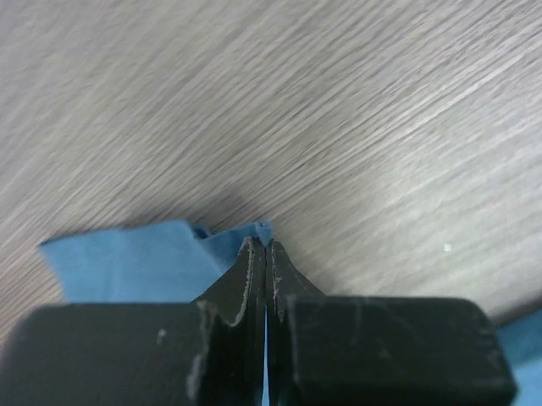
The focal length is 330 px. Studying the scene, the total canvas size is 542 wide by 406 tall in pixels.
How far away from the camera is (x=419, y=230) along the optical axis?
14.8cm

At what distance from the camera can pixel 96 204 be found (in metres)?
0.187

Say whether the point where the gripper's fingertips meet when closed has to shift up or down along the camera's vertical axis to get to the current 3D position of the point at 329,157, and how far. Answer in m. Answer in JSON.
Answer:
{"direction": "up", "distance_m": 0.039}

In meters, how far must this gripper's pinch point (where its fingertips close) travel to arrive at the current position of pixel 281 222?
0.019

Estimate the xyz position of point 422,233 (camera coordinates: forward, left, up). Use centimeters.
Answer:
(14.8, -6.7, -1.3)

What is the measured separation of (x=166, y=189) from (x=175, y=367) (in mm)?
153

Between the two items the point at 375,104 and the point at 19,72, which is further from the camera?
the point at 19,72

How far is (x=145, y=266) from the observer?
0.185m

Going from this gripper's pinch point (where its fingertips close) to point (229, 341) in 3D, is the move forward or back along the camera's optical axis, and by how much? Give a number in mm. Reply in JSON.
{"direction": "back", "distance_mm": 103}

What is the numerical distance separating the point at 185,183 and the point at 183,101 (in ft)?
0.134

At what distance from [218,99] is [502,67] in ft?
0.381

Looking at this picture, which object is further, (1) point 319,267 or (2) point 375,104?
(1) point 319,267

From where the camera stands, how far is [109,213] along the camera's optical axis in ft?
0.612

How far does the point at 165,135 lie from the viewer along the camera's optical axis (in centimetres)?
16.6

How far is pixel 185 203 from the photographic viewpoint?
0.173 metres

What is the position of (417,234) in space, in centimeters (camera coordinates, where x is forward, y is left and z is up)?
(14.9, -6.5, -1.3)

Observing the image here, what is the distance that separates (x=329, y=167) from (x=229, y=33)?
0.074m

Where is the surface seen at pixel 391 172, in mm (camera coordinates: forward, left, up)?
(145, -52, 14)

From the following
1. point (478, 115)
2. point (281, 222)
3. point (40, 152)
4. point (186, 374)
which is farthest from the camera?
point (40, 152)

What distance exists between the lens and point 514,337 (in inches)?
5.77

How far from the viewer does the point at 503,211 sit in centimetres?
13.8

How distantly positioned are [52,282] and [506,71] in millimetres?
266

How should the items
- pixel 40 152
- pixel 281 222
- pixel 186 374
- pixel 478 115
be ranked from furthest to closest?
pixel 40 152 → pixel 281 222 → pixel 478 115 → pixel 186 374

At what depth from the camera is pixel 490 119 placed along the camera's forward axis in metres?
0.130

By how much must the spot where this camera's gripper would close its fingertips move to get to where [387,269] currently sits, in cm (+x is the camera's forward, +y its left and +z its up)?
(0.7, -5.8, -1.2)

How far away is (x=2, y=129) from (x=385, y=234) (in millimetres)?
218
